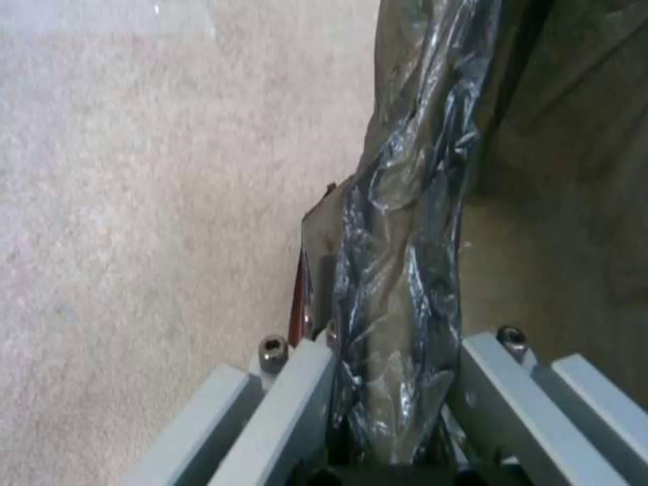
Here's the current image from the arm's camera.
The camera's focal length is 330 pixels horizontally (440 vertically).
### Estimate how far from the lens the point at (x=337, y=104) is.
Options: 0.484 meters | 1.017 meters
0.484 meters

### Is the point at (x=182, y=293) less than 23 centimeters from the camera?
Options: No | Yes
No

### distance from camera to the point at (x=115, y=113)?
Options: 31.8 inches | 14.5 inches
14.5 inches

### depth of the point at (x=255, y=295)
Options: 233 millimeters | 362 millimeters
362 millimeters

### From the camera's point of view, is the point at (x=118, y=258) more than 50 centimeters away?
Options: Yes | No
No

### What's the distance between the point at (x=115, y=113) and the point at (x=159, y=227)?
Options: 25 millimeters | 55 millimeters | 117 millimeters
117 millimeters

